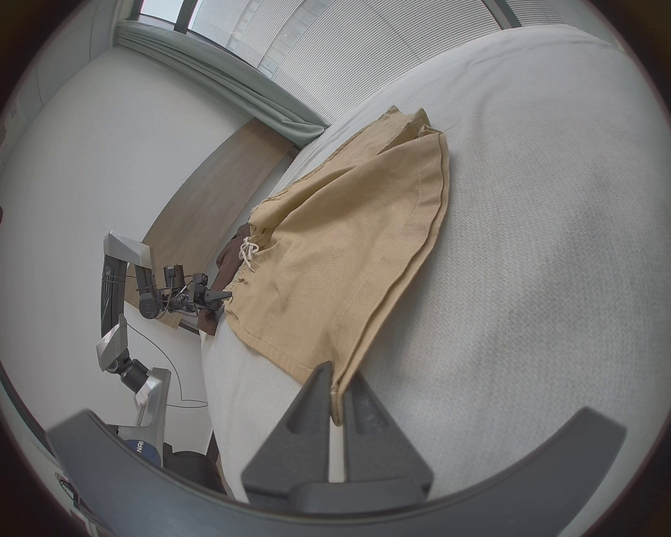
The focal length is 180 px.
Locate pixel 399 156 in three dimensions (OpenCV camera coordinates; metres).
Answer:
(0.053, -0.093, 0.130)

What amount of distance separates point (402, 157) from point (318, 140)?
105.1 cm

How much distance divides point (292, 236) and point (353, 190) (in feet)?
0.395

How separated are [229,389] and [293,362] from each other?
169 millimetres

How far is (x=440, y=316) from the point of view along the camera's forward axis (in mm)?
79

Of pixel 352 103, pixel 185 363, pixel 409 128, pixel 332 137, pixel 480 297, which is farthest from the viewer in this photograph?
pixel 352 103

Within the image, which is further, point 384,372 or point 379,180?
point 379,180

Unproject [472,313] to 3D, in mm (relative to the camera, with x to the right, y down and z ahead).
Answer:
(62, 20, 68)

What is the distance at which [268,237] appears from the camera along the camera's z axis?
0.384 metres

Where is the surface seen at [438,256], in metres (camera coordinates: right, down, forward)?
(0.059, -0.007, 0.094)

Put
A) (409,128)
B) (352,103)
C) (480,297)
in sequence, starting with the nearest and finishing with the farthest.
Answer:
(480,297)
(409,128)
(352,103)

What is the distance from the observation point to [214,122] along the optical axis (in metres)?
0.917

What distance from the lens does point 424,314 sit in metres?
0.086

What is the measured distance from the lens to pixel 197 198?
33.36 inches

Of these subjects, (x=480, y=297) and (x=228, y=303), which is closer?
(x=480, y=297)

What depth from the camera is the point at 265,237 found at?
0.392 m

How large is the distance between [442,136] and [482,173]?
0.140 feet

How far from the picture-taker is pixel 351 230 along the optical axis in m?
0.169

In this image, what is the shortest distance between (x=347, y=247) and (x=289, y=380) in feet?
0.409

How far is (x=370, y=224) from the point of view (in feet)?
0.496

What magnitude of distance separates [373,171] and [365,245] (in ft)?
0.231

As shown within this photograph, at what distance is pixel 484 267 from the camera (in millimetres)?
72

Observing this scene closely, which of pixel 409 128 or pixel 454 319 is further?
pixel 409 128
